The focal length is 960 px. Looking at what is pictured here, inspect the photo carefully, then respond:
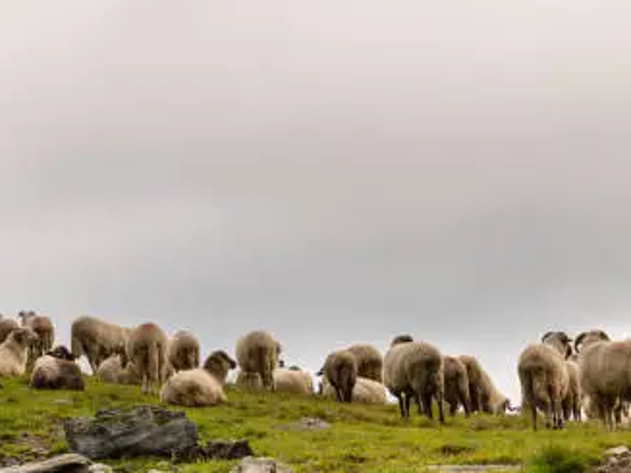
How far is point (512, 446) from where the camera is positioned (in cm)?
2258

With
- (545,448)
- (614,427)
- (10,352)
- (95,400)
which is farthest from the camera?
(10,352)

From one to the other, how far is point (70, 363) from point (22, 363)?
7.14 m

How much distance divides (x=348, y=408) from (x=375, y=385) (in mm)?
7821

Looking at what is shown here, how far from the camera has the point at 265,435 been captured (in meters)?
27.4

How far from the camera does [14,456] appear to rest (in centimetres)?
2496

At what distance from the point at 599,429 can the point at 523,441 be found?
5.09 m

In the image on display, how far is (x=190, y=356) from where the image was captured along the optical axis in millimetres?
43596

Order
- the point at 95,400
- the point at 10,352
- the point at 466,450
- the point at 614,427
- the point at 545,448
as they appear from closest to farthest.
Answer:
the point at 545,448
the point at 466,450
the point at 614,427
the point at 95,400
the point at 10,352

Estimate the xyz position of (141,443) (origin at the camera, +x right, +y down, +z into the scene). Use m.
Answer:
(-4.06, 4.84, 22.67)

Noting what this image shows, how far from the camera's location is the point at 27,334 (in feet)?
147

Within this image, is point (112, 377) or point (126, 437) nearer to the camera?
point (126, 437)

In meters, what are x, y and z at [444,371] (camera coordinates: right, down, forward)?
(4.82, 5.03, 35.49)

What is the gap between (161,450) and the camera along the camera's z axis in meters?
22.3

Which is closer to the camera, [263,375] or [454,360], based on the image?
[454,360]

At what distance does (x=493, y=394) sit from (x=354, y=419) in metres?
9.44

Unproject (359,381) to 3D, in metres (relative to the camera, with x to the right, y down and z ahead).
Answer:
(2.04, 6.62, 43.76)

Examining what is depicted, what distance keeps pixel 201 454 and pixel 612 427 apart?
42.9 ft

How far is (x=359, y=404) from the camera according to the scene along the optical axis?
39832 mm

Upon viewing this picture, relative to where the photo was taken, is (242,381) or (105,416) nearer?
(105,416)

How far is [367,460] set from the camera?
70.8 ft

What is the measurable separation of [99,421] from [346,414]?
12.9 metres

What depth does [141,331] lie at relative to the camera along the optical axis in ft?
128
